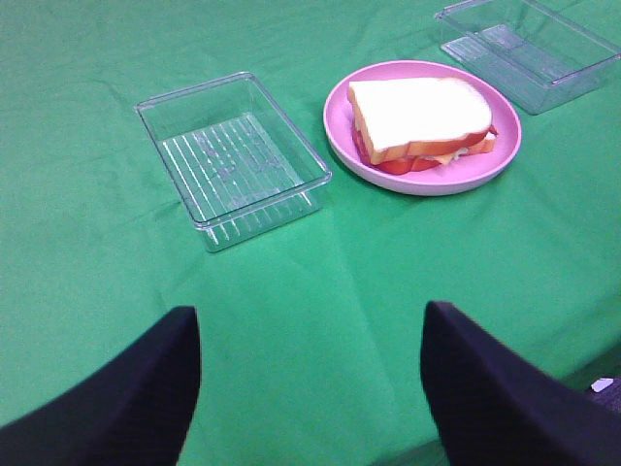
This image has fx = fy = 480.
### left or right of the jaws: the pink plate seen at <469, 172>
For the pink plate seen at <469, 172>, it's right.

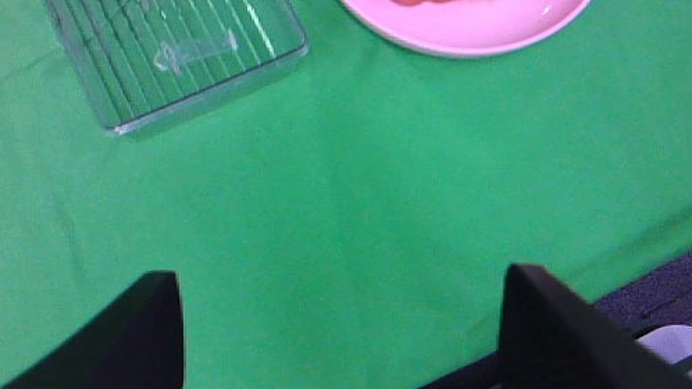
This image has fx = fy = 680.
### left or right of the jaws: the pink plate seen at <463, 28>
For the pink plate seen at <463, 28>, it's right.

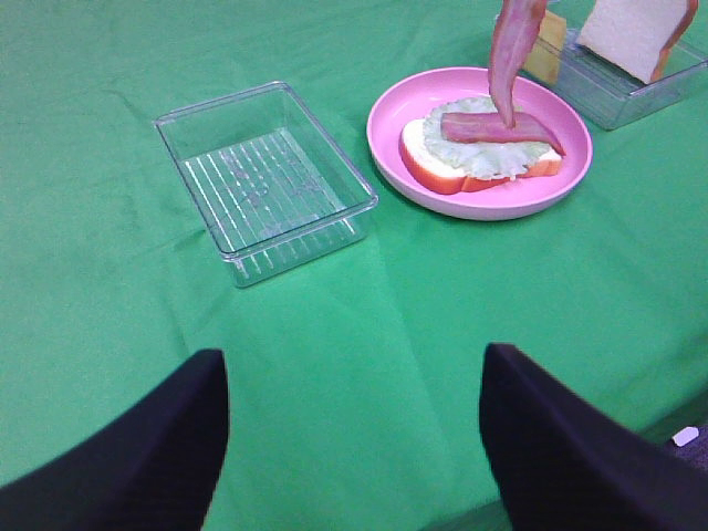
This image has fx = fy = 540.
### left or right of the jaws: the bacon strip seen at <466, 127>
For the bacon strip seen at <466, 127>, it's right.

